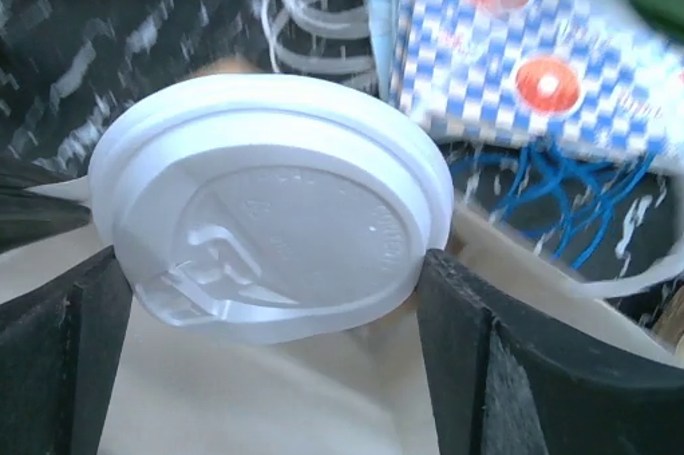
More than 18 centimeters wide: is that true of the white round plastic lid at pixel 272,185?
(a) Yes
(b) No
Answer: b
Depth estimate for the white round plastic lid at pixel 272,185, please.
(a) 4.4 centimeters
(b) 7.3 centimeters
(c) 12.2 centimeters
Answer: c
